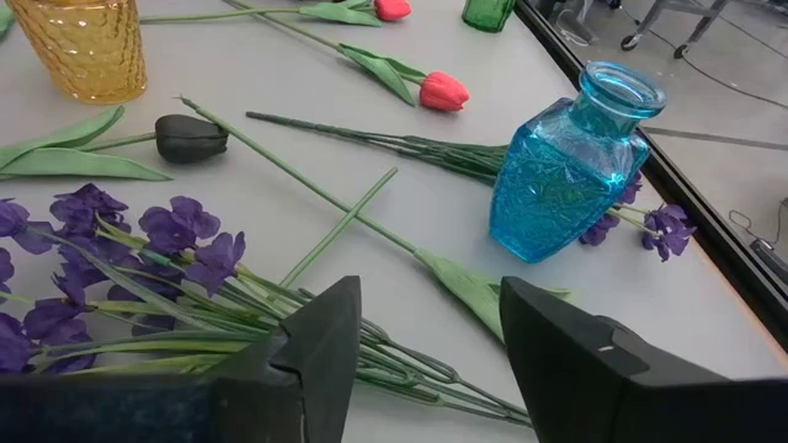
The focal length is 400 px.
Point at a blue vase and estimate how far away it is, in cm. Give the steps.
Pixel: (579, 151)
Edges: (503, 244), (639, 74)
Size in pixels = √((639 − 503)² + (244 − 74)²) = 218 px
Physical size ≈ 12.7 cm
Depth = focal length × physical size / size in pixels = 400 × 12.7 / 218 = 23.3 cm
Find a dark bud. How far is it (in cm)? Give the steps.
Pixel: (190, 139)
Edges: (191, 117), (191, 163)
Size in pixels = 163 − 117 = 46 px
Physical size ≈ 3.1 cm
Depth = focal length × physical size / size in pixels = 400 × 3.1 / 46 = 27.0 cm
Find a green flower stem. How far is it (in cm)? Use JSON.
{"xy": [351, 214], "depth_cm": 26.1}
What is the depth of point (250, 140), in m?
0.282
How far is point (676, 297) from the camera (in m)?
0.287
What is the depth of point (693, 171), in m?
2.216
